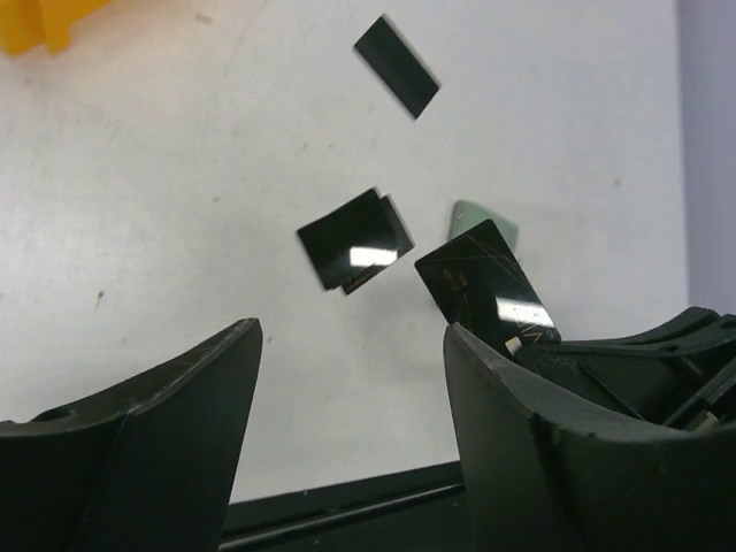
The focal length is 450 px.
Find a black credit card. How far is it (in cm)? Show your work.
Pixel: (481, 290)
Edges: (452, 241), (515, 346)
Apparent span = sqrt((515 - 452)**2 + (346 - 241)**2) = 122 px
Actual span ~ 7.2 cm
Depth = focal length * actual span / apparent span = 450 * 7.2 / 122 = 26.6 cm
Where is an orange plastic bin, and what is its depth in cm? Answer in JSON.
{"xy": [31, 23], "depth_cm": 24.6}
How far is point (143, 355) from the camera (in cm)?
29.1
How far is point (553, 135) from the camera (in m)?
0.525
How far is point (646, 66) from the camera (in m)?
0.650
